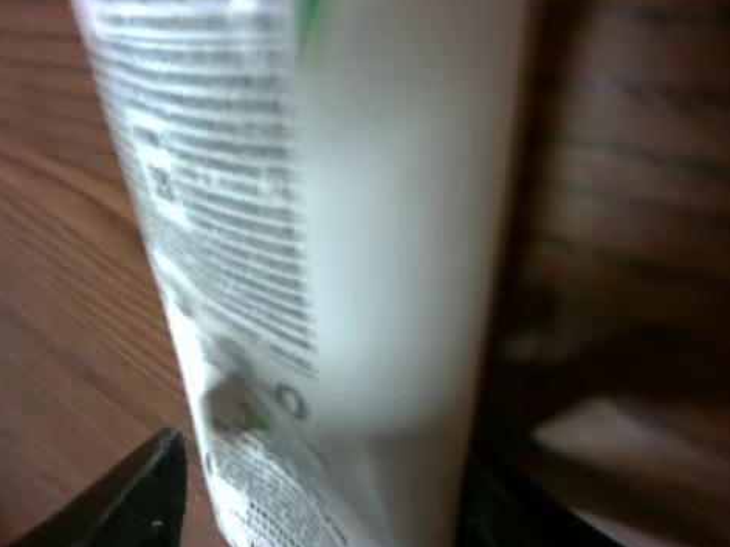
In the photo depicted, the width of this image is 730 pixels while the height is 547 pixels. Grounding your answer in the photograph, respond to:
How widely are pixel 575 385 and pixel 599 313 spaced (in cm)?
1.3

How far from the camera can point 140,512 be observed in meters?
0.069

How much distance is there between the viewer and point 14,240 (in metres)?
0.154

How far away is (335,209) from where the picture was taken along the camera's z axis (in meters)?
0.071

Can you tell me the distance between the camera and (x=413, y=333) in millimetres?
77

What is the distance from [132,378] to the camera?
0.148m

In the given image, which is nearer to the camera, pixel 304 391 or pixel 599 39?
pixel 599 39

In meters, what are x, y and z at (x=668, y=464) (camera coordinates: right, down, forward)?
(0.045, 0.028, 0.079)

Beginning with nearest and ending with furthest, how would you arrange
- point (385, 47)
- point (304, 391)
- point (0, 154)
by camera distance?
point (385, 47)
point (304, 391)
point (0, 154)

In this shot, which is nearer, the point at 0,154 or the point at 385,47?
the point at 385,47

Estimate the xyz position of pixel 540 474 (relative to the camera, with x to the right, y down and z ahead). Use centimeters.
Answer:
(3.0, 3.5, 9.0)

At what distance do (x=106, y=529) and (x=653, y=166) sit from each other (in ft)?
0.265

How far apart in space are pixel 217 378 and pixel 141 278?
45 millimetres

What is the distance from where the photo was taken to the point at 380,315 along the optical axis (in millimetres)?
75

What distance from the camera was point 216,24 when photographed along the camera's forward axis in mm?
68

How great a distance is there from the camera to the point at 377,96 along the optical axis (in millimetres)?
64

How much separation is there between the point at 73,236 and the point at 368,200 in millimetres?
106

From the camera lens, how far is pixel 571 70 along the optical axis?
6.6 centimetres

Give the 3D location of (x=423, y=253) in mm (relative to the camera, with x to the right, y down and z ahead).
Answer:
(8, -3, 72)

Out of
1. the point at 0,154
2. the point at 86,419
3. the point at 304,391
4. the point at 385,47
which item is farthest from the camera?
the point at 86,419

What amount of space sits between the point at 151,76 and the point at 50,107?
0.060 m

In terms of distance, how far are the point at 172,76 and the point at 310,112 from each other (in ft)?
0.087

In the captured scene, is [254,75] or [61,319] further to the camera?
[61,319]
